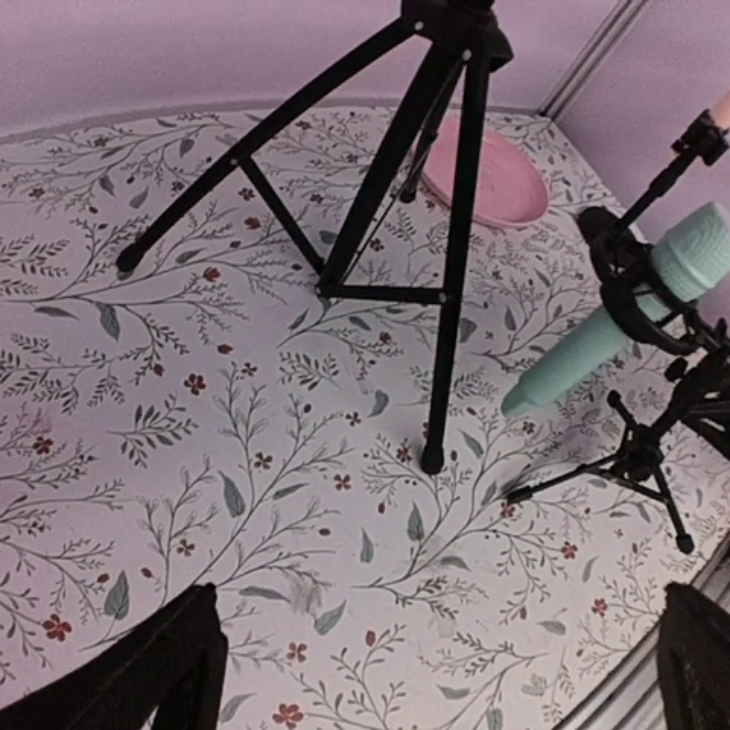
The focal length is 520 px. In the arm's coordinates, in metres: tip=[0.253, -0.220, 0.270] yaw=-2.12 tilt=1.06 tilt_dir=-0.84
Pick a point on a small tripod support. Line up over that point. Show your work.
Small tripod support: pixel (464, 34)
Where the gripper would land: (258, 624)
Offset right in the image ≈ 0.015 m
Offset up in the image ≈ 0.260 m
Image right, in the arm's axes = (cos(yaw), sin(yaw)) = (cos(-2.12), sin(-2.12)) = (-0.522, -0.853)
Image up, in the arm's axes = (-sin(yaw), cos(yaw)) = (0.853, -0.522)
Move = offset right × image right + offset up × image up = 0.015 × (-0.522, -0.853) + 0.260 × (0.853, -0.522) = (0.214, -0.149) m
Goal = tip + move = (0.253, -0.220) + (0.214, -0.149) = (0.467, -0.369) m
Distance to move = √(0.214² + (-0.149)²) = 0.261 m
Lined up before moving (within 0.02 m)? 0.261 ≥ 0.02, so no
